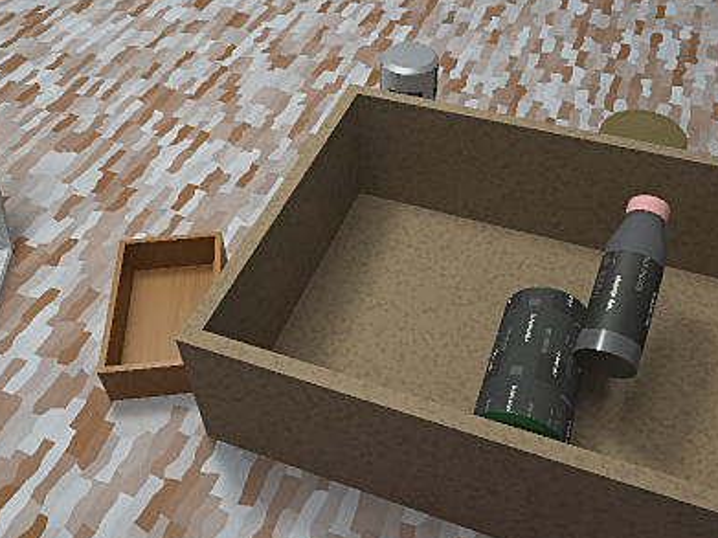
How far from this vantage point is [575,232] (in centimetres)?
64.9

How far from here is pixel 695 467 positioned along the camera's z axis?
512 mm

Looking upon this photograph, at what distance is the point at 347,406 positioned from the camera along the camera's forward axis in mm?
430

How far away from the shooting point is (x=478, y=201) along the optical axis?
66.4 centimetres

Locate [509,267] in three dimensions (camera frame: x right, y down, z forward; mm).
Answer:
(135, -2, 642)

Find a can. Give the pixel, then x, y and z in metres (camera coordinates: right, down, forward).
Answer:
[535,364], at (0.121, 0.065, 0.493)

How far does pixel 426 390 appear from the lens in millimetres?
558

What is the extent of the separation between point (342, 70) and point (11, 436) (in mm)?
545

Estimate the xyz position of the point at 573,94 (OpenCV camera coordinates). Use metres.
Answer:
(0.249, -0.202, 0.824)

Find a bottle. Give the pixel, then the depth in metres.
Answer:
[625,292], 0.492 metres

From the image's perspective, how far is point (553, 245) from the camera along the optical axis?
2.163 ft

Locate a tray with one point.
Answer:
(155, 311)

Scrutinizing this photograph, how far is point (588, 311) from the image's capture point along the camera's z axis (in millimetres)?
503

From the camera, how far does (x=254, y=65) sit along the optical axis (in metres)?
0.878

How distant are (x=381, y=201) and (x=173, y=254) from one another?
205 millimetres
